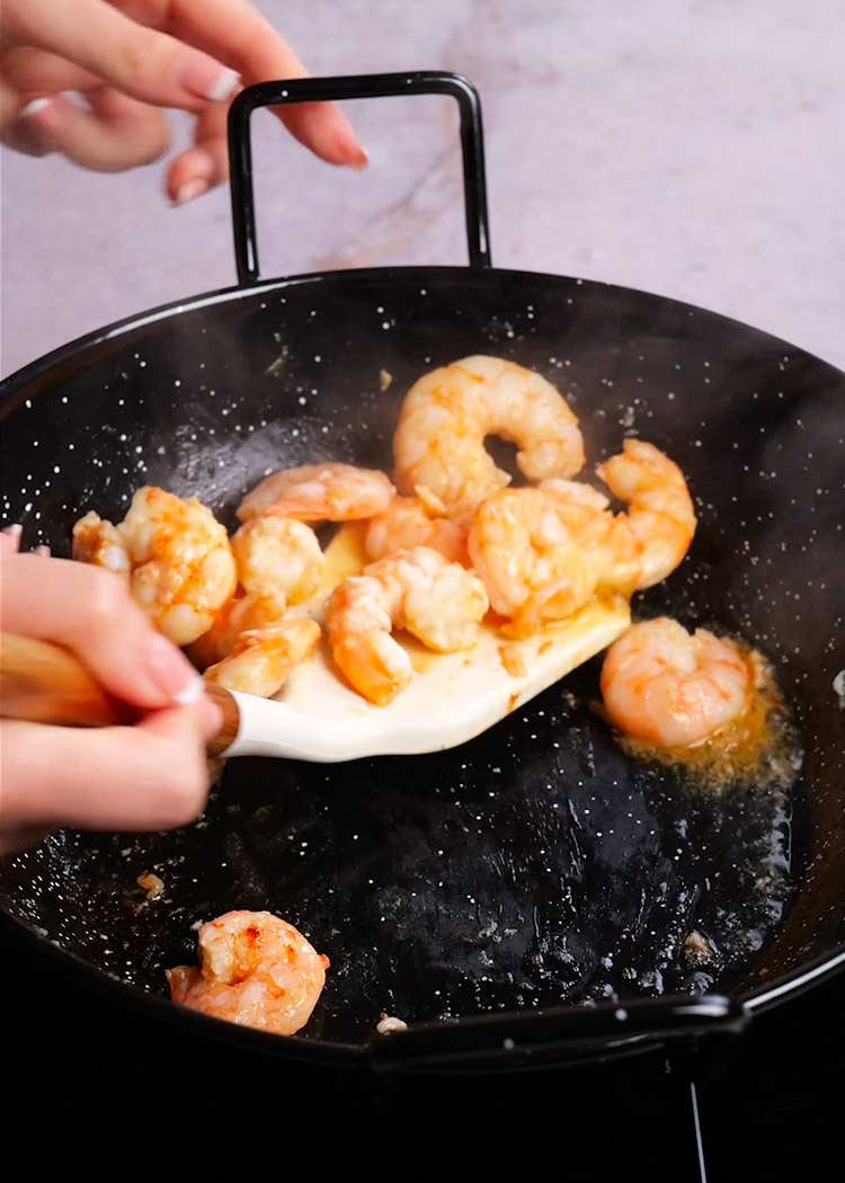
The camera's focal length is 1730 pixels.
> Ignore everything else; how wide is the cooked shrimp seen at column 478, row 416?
2.1 inches
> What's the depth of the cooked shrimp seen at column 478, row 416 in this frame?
19.5 inches
